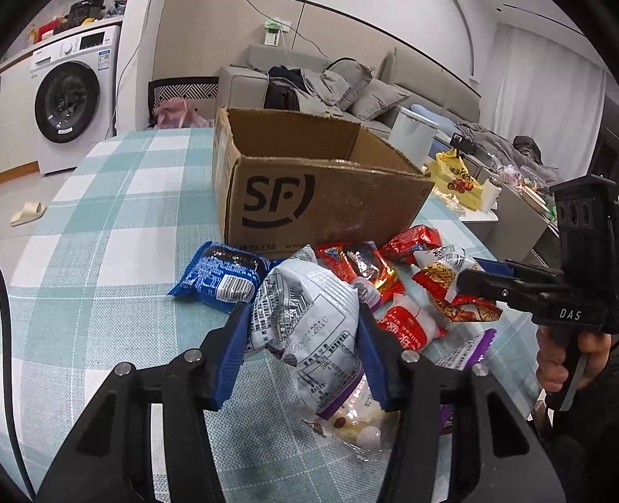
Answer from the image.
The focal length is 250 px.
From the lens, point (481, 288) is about 199 mm away.
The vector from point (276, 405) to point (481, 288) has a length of 217 mm.
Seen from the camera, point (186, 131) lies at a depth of 542 mm.
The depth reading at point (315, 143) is 391 mm.
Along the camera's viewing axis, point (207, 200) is 348 mm out.
